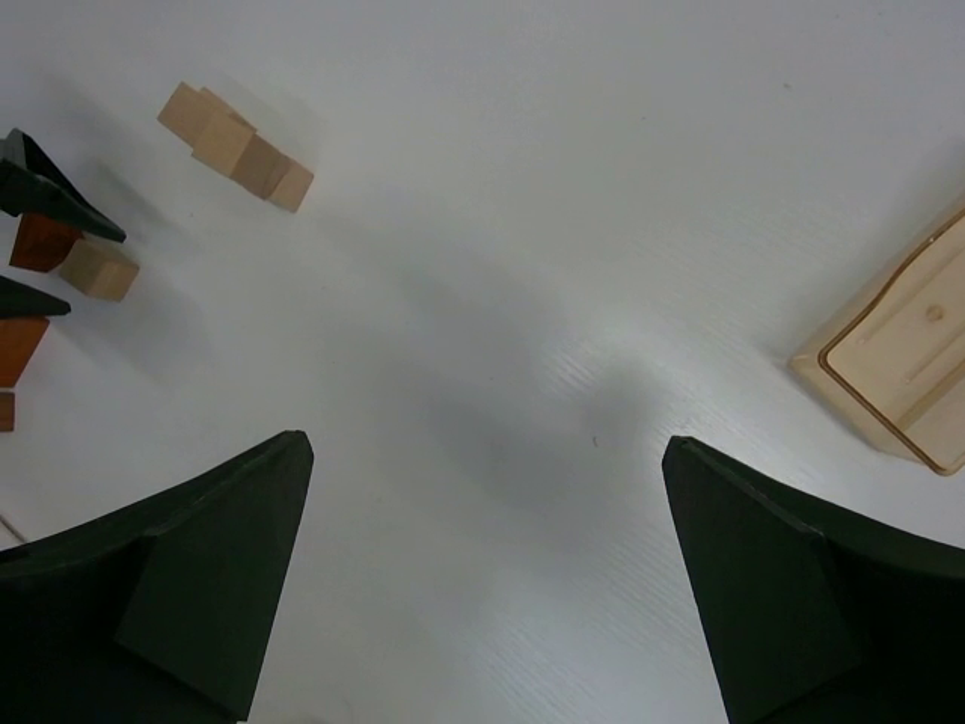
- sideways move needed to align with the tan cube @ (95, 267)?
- 26.6 cm left
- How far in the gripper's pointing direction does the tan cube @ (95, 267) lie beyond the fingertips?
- 23.6 cm
